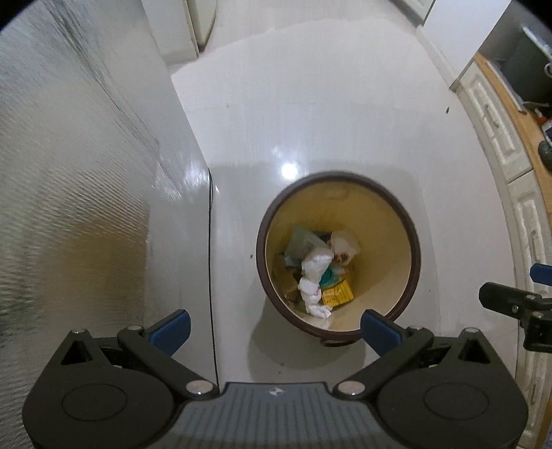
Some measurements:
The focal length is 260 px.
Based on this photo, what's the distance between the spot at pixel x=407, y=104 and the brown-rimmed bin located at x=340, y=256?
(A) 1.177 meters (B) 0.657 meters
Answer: B
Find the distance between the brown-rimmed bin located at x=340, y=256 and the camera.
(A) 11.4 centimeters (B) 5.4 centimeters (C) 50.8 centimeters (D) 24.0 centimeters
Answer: C
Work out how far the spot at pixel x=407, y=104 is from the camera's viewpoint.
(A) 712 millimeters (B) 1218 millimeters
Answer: A
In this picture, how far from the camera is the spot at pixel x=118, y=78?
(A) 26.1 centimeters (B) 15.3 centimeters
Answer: B
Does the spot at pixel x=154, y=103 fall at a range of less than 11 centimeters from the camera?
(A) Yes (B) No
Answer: B
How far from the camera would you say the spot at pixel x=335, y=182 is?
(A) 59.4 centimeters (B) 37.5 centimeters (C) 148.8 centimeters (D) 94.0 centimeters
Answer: B
